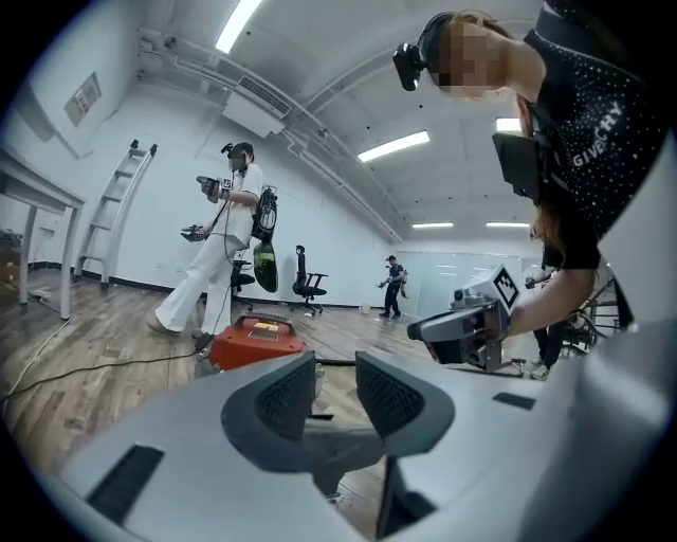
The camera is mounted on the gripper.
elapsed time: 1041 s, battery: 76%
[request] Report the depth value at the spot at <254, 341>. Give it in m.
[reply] 0.29
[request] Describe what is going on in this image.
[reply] A fisheye view past a gripper's jaws shows people with head-mounted gear and handheld devices in a white-walled room with a wood-look floor.
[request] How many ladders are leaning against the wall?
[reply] One ladder
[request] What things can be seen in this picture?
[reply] There are people wearing head-mounted gear, a ladder, a table, office chairs, a red machine on the floor, a cable, ceiling lights and a gripper.
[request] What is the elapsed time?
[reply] 1041 s
